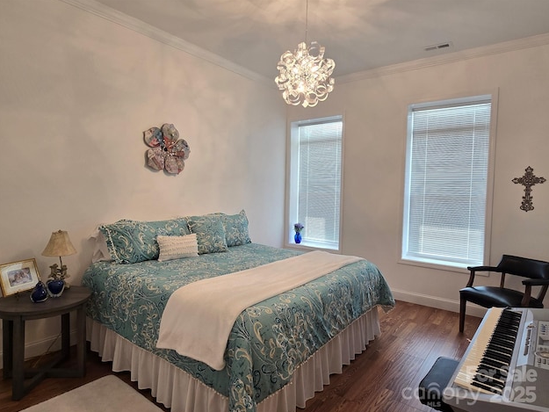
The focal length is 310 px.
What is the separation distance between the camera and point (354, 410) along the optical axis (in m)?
2.03

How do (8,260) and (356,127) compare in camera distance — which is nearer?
(8,260)

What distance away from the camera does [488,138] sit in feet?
11.6

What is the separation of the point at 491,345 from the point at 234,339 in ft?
3.86

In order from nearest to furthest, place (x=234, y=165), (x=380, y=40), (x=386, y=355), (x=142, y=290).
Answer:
(x=142, y=290) < (x=386, y=355) < (x=380, y=40) < (x=234, y=165)

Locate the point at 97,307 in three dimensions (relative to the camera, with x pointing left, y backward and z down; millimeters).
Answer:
(1442, -2564, 825)

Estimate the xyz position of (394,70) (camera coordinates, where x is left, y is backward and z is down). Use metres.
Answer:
(-1.56, -4.05, -1.75)

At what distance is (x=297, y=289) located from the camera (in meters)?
2.14

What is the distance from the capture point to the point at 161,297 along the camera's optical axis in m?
2.07

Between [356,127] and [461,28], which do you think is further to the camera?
[356,127]

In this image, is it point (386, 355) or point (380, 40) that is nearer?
point (386, 355)

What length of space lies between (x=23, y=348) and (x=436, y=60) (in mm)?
4797

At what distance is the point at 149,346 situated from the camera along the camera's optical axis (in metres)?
2.10

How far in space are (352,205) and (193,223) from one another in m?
2.26

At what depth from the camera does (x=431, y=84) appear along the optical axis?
12.6 ft

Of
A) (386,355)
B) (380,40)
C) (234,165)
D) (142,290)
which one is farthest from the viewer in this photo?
(234,165)

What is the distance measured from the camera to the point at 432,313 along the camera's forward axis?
12.1 feet

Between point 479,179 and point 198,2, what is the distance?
11.5 feet

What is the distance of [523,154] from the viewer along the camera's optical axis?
3312mm

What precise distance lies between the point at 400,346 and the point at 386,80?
10.6 ft

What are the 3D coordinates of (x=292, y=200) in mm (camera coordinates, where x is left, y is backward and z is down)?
(-290, -5159, -87)

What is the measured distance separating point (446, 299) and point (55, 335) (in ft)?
13.5

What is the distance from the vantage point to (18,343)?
2065 millimetres
